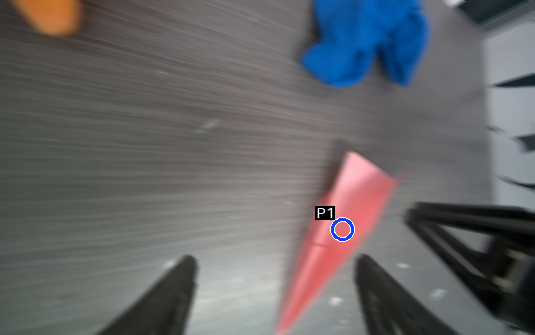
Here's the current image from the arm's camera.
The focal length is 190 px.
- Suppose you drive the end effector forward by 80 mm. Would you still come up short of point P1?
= Yes.
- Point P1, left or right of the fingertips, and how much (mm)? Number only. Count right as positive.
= +87
